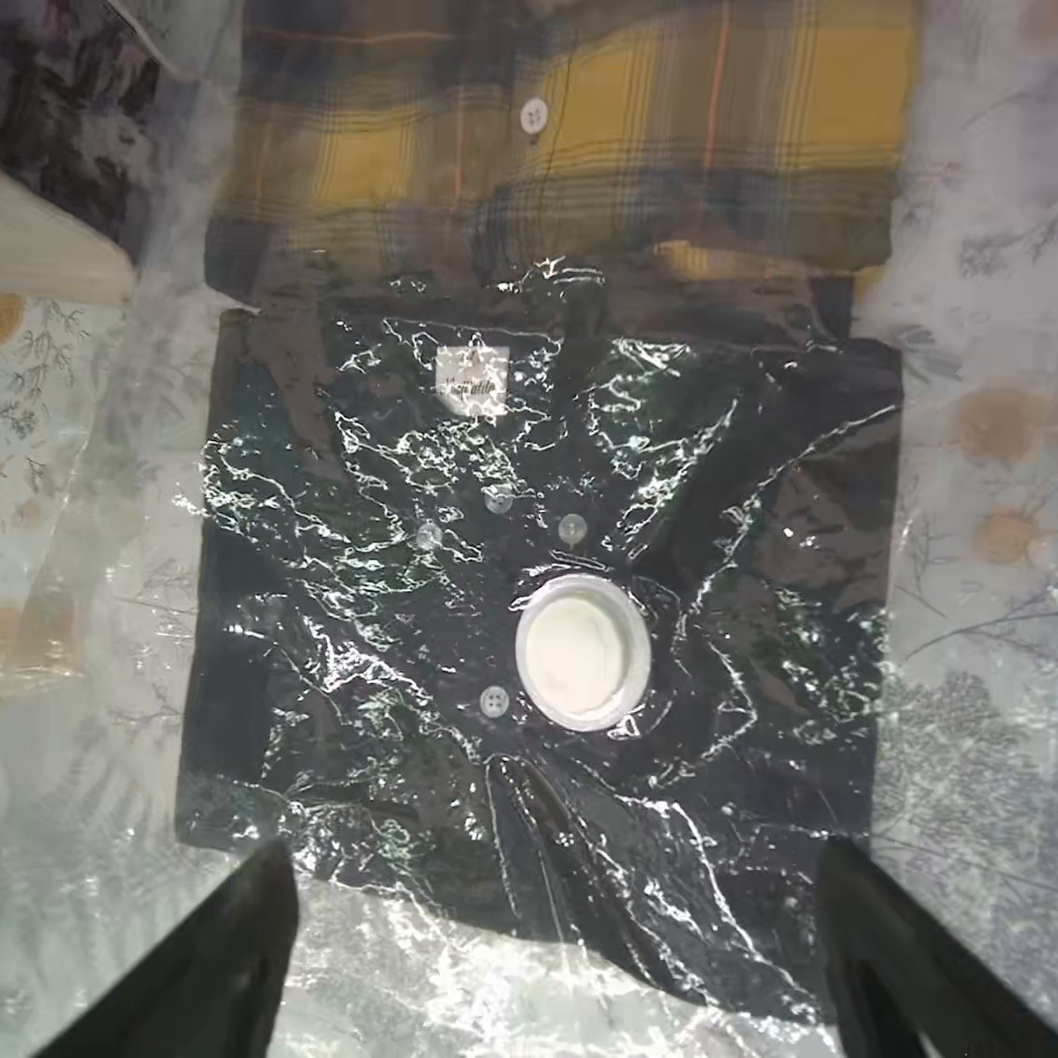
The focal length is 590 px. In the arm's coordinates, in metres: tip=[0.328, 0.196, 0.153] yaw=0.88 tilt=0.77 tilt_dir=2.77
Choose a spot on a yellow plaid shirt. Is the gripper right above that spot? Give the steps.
Yellow plaid shirt: pixel (608, 138)
Spot straight below the gripper: (645, 781)
Offset right in the picture ≈ -0.003 m
Offset up in the picture ≈ 0.223 m
Picture right, in the arm's axes = (cos(yaw), sin(yaw)) = (cos(0.88), sin(0.88)) = (0.637, 0.771)
Picture up, in the arm's axes = (-sin(yaw), cos(yaw)) = (-0.771, 0.637)
Move = offset right · picture right + offset up · picture up = -0.003 · (0.637, 0.771) + 0.223 · (-0.771, 0.637) = (-0.174, 0.140) m
Goal = tip + move = (0.328, 0.196) + (-0.174, 0.140) = (0.154, 0.336) m
Length of the move = √((-0.174)² + 0.140²) = 0.223 m
Lined up (within 0.02 m)? 0.223 ≥ 0.02, so no
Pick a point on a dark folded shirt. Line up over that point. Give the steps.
Dark folded shirt: pixel (408, 596)
Spot straight below the gripper: (645, 781)
Offset right in the picture ≈ -0.088 m
Offset up in the picture ≈ 0.061 m
Picture right, in the arm's axes = (cos(yaw), sin(yaw)) = (cos(0.88), sin(0.88)) = (0.637, 0.771)
Picture up, in the arm's axes = (-sin(yaw), cos(yaw)) = (-0.771, 0.637)
Move = offset right · picture right + offset up · picture up = -0.088 · (0.637, 0.771) + 0.061 · (-0.771, 0.637) = (-0.103, -0.029) m
Goal = tip + move = (0.328, 0.196) + (-0.103, -0.029) = (0.225, 0.167) m
Length of the move = √((-0.103)² + (-0.029)²) = 0.107 m
Lined up before the move (within 0.02 m)? 0.107 ≥ 0.02, so no
